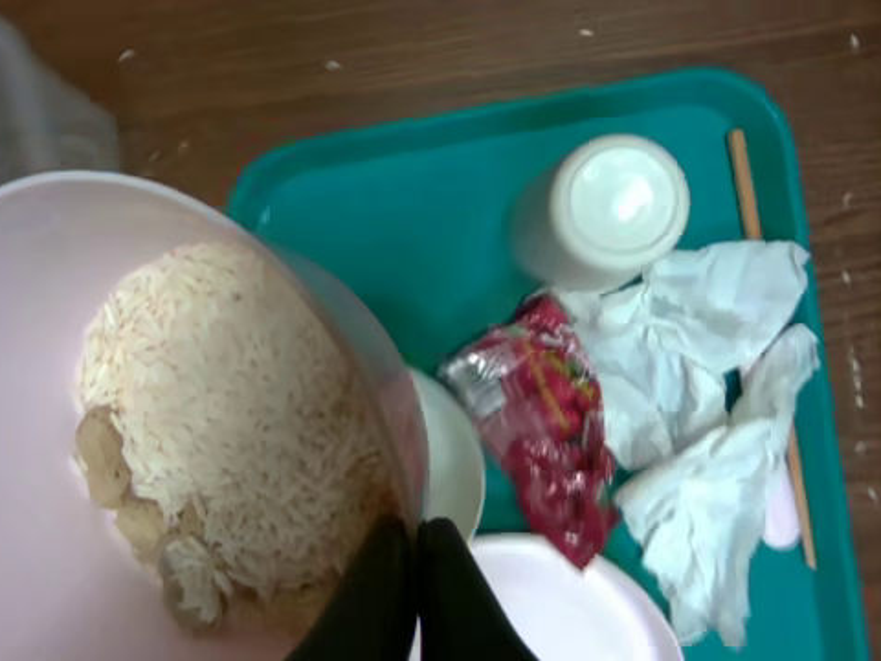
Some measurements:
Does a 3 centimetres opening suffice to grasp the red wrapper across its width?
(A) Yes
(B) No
(B) No
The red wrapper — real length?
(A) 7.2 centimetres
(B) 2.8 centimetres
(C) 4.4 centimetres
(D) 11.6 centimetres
(D) 11.6 centimetres
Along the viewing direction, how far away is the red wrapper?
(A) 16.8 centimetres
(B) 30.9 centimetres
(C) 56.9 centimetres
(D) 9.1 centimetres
(B) 30.9 centimetres
